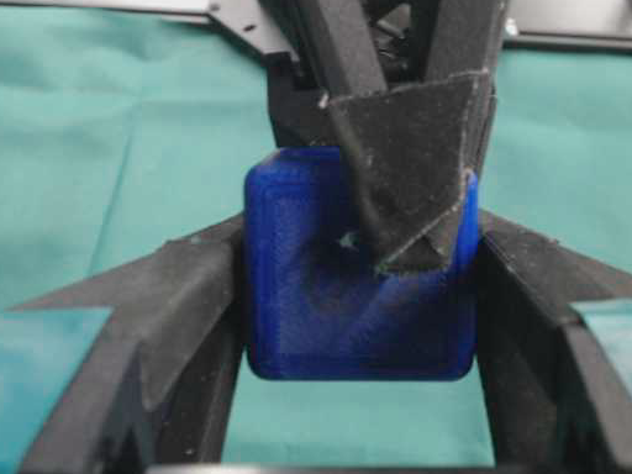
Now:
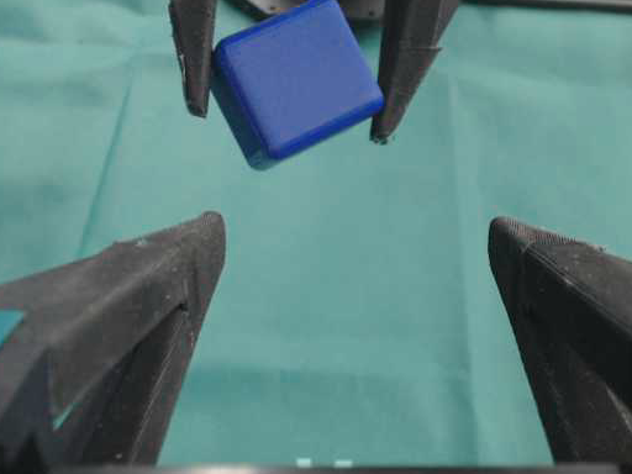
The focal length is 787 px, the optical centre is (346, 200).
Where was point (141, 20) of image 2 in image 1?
[142, 66]
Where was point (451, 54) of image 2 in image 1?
hidden
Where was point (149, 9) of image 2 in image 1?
[151, 54]
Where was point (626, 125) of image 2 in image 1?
out of view
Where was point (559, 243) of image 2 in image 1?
on the gripper
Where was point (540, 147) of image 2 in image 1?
[555, 199]
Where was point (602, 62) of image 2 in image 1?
[619, 108]
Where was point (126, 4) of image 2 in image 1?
[129, 50]
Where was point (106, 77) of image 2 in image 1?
[108, 127]
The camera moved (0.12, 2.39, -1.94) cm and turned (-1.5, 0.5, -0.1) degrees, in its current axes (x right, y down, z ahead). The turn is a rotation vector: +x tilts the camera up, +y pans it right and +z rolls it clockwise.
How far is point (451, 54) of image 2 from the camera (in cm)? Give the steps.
Same point in image 1: hidden, so can't triangulate
Depth by eye ~ 62.2 cm
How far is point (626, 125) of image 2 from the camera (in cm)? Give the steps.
Same point in image 1: out of view, so can't triangulate
Depth by eye ~ 58.7 cm
